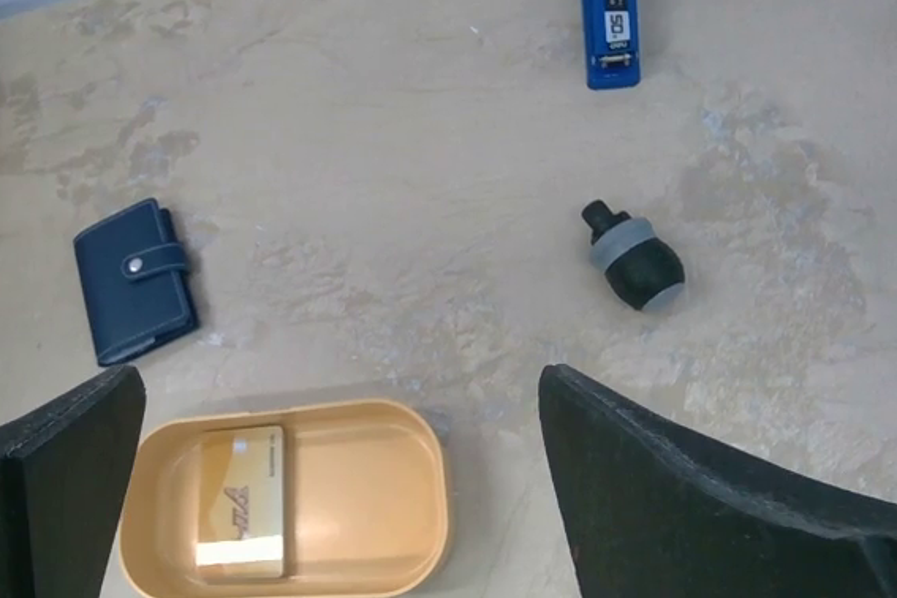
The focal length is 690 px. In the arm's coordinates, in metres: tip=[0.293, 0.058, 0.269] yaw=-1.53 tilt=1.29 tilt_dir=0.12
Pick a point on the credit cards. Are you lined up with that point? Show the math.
Credit cards: at (241, 500)
Going straight down, the gripper lands at: (480, 503)
Error right in the picture ~ -0.138 m
Error up in the picture ~ 0.005 m
Picture right, in the arm's axes = (cos(yaw), sin(yaw)) = (cos(-1.53), sin(-1.53)) = (0.041, -0.999)
Picture up, in the arm's axes = (-sin(yaw), cos(yaw)) = (0.999, 0.041)
Move = error right * picture right + error up * picture up = -0.138 * (0.041, -0.999) + 0.005 * (0.999, 0.041) = (-0.001, 0.138) m
Goal = tip + move = (0.293, 0.058) + (-0.001, 0.138) = (0.292, 0.196) m
Length of the move = sqrt((-0.001)**2 + 0.138**2) = 0.138 m
Lined up (within 0.02 m)? 0.138 >= 0.02, so no
